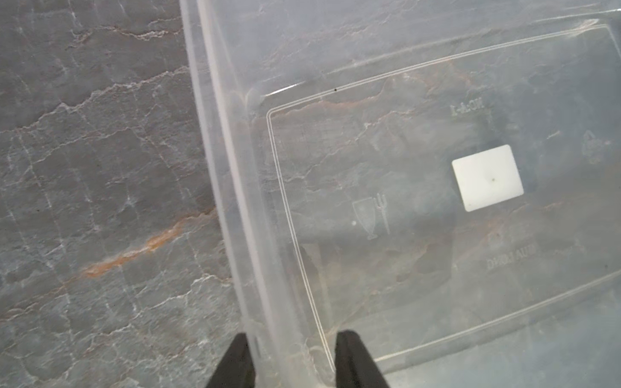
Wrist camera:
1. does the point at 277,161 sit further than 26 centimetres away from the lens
No
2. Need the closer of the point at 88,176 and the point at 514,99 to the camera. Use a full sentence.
When the point at 88,176 and the point at 514,99 are compared by distance to the camera, the closer is the point at 88,176.
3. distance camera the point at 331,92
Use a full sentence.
Relative to the camera, the point at 331,92 sits at a depth of 17.3 centimetres.
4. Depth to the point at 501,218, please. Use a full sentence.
From where the picture was taken, the point at 501,218 is about 18.6 centimetres away.
